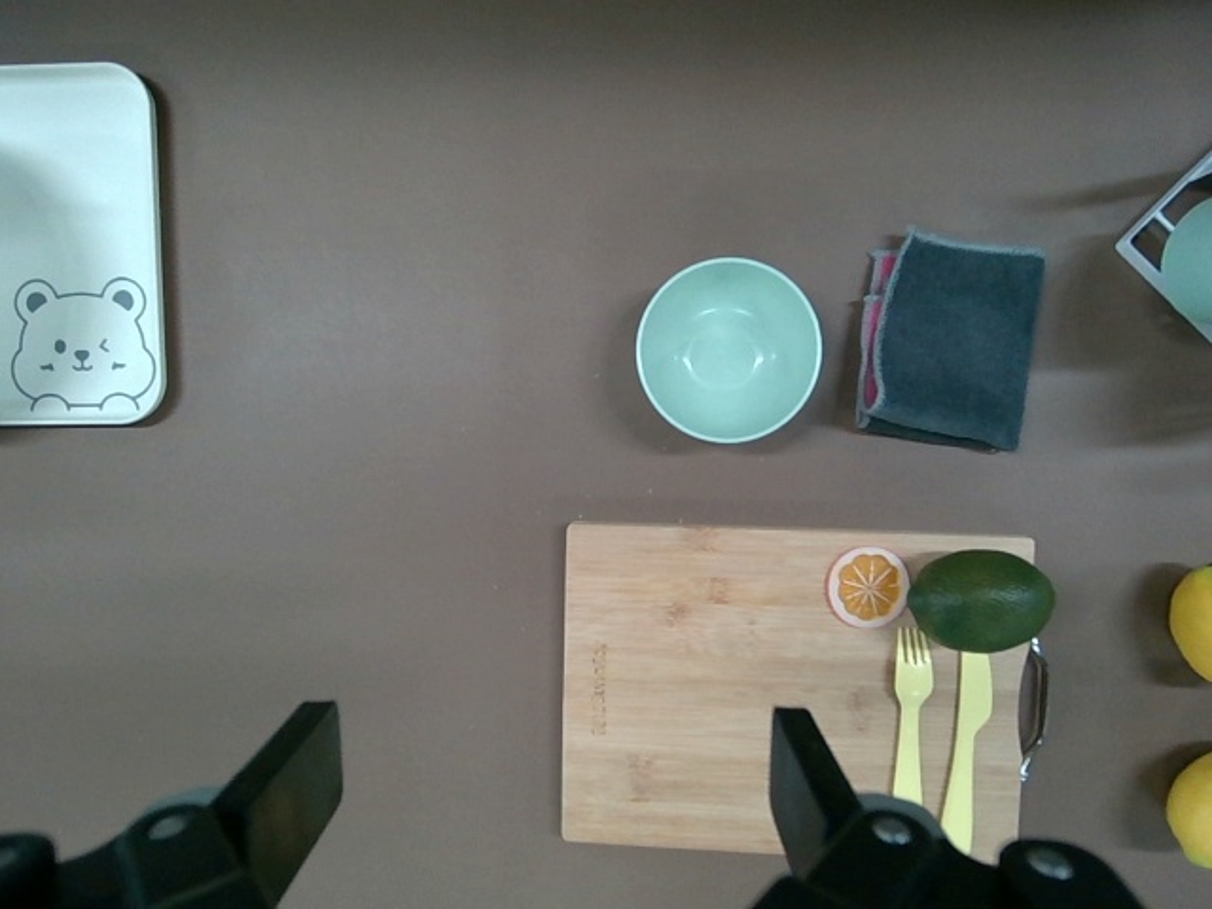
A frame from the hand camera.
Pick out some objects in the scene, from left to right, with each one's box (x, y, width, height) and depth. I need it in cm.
white bear tray: [0, 62, 165, 364], 55.5 cm
wooden cutting board: [562, 523, 472, 339], 52.7 cm
mint green bowl: [636, 258, 186, 185], 51.2 cm
orange slice: [828, 547, 81, 82], 51.2 cm
folded blue cloth: [856, 231, 189, 220], 49.9 cm
yellow fork: [892, 629, 42, 176], 50.8 cm
yellow knife: [941, 651, 51, 203], 51.0 cm
white dish rack: [1115, 153, 97, 188], 50.0 cm

